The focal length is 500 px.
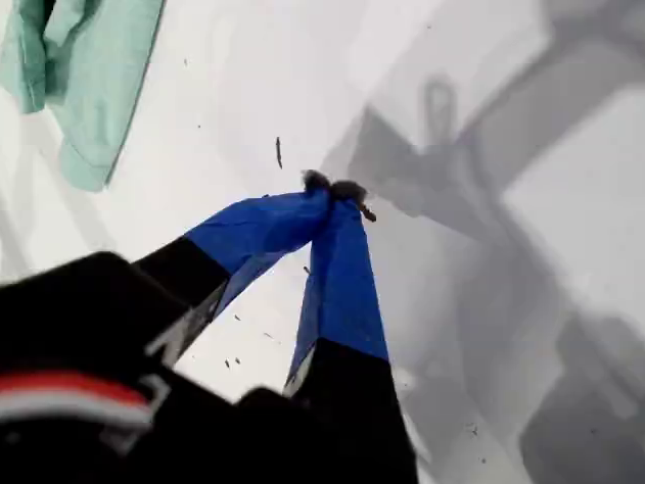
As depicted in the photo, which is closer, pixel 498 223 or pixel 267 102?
pixel 498 223

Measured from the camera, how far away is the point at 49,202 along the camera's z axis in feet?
1.17

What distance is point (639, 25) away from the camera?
0.11m

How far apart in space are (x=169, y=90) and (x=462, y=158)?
14.2 centimetres

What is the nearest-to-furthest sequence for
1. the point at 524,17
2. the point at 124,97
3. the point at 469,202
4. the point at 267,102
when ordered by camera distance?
the point at 524,17
the point at 469,202
the point at 267,102
the point at 124,97

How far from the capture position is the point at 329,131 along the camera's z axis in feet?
0.56

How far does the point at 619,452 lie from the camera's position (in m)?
0.14

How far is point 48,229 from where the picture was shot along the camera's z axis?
1.213ft

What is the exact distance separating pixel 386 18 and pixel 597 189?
0.07m

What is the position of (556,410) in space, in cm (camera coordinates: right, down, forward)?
(7.0, 5.0, 15.1)

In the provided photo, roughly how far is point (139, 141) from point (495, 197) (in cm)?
18.3

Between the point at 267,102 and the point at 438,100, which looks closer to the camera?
the point at 438,100

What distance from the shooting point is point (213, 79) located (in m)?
0.20

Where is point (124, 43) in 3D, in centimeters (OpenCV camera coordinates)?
(-9.1, -9.1, 23.1)

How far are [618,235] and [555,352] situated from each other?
3.9cm

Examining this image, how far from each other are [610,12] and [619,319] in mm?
75

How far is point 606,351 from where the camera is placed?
0.445 ft

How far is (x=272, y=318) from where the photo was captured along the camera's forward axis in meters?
0.21

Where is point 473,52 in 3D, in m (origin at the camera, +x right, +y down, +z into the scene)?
(0.040, -0.050, 0.134)

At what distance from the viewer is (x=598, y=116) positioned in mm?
120

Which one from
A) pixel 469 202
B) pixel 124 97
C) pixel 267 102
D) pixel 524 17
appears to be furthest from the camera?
pixel 124 97

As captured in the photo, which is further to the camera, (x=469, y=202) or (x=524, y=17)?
(x=469, y=202)

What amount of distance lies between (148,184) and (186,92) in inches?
2.41
